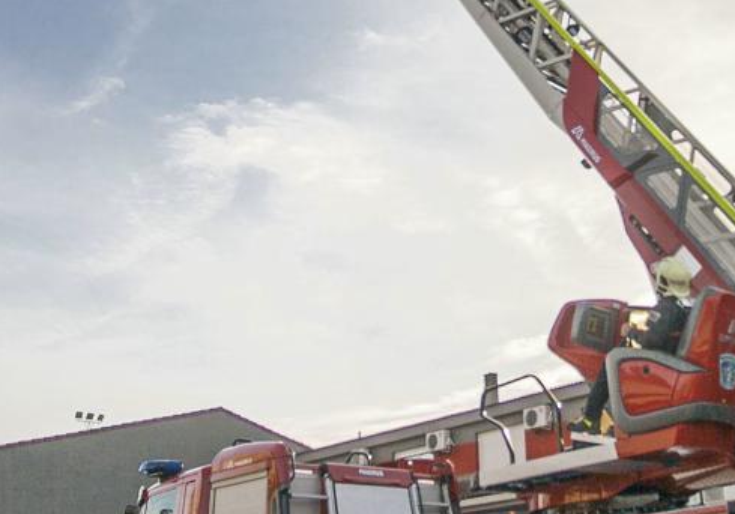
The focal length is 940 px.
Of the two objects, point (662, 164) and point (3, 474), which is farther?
point (3, 474)

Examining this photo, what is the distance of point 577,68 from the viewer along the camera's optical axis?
9.52 m

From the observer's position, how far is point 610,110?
9.21 meters

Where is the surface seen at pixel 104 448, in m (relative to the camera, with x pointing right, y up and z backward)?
(-8.10, -5.82, -30.99)

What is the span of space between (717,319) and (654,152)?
2.13m

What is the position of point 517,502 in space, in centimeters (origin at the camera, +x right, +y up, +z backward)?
(136, -213, -852)

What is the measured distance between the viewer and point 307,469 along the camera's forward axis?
995cm

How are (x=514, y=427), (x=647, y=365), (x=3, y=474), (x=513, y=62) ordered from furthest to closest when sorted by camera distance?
(x=3, y=474) > (x=513, y=62) > (x=514, y=427) > (x=647, y=365)

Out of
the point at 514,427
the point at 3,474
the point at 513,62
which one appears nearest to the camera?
the point at 514,427

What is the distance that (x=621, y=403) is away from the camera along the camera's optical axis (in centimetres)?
732

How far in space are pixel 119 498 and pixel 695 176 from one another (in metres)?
26.2

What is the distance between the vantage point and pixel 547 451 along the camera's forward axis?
8.01m

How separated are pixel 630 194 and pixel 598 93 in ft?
3.81

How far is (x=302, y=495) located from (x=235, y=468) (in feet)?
3.04

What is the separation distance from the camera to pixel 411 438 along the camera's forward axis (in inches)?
954

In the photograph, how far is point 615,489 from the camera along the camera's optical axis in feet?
25.1

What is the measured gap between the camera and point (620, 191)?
29.3 feet

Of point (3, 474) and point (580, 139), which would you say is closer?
point (580, 139)

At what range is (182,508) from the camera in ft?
36.5

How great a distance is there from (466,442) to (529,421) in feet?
5.71

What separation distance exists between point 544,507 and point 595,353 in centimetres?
141

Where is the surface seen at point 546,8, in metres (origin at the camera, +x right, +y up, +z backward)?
(2.03, 2.81, -10.18)

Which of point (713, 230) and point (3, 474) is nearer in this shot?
point (713, 230)
